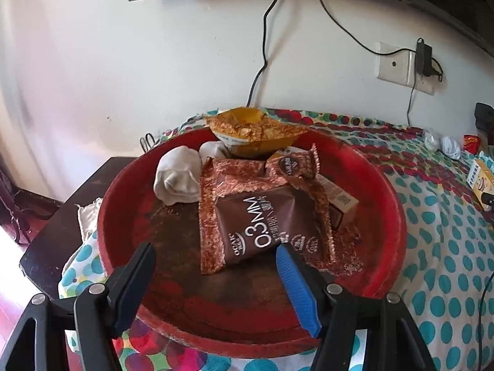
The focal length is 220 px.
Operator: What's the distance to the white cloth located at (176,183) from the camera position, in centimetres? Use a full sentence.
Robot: Seen from the camera, the white cloth located at (176,183) lies at a depth of 23.8 cm.
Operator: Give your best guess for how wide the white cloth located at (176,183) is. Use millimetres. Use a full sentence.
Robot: A grasp on the white cloth located at (176,183) requires a jaw opening of about 48 mm.
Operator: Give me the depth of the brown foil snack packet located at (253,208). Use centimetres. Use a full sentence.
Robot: The range from the camera to the brown foil snack packet located at (253,208) is 17.5 cm.
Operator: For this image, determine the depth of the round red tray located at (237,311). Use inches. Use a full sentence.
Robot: Looking through the camera, the round red tray located at (237,311) is about 5.9 in away.
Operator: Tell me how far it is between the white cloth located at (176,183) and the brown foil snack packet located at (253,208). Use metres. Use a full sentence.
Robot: The distance from the white cloth located at (176,183) to the brown foil snack packet located at (253,208) is 0.099 m.
